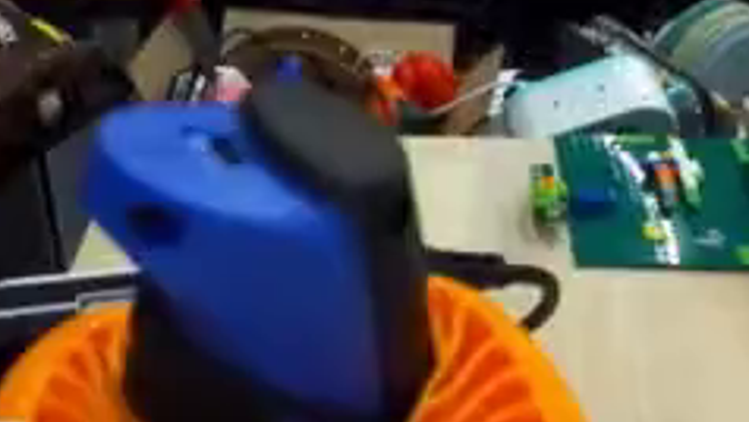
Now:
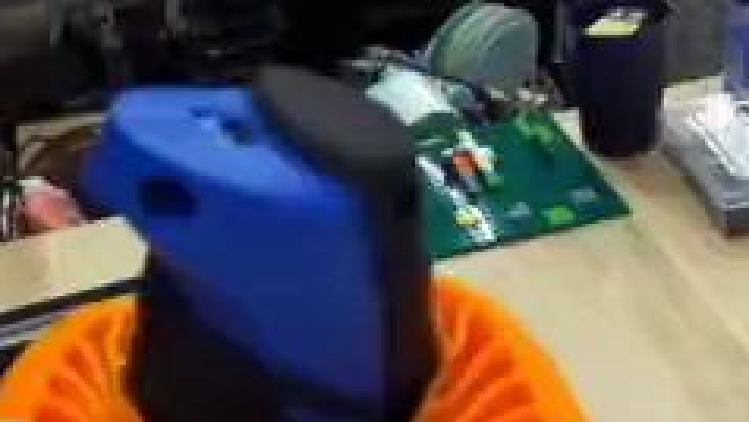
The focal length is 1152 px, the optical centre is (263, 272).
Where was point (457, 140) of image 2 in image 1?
[666, 145]
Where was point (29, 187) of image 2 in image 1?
[224, 76]
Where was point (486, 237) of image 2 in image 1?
[669, 258]
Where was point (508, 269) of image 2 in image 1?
[682, 298]
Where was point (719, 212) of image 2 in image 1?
out of view
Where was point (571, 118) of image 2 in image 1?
out of view
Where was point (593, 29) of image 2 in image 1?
out of view
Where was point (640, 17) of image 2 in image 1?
out of view
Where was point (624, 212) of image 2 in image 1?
out of view
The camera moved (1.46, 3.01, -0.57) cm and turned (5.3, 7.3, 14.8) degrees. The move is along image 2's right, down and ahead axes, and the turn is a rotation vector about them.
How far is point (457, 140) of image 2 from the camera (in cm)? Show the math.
Same point in image 1: (666, 145)
Lens distortion: small
Corrected for the turn = (666, 145) rotated by (-5.3, -7.3, -14.8) degrees = (476, 177)
Shift in y = 177 - 140 = 37 px
Pixels from centre = 177 - 272 = -95 px
Depth = (focal length × move down - pixels from centre × move ahead) / shift = (1152 × 3.01 - (-95) × (-0.57)) / 37 = (3467.52 - 54.15) / 37 = 3413.37 / 37 = 92.3 cm
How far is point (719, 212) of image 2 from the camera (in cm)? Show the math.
Same point in image 1: out of view, so can't triangulate
Depth ≈ 77.0 cm
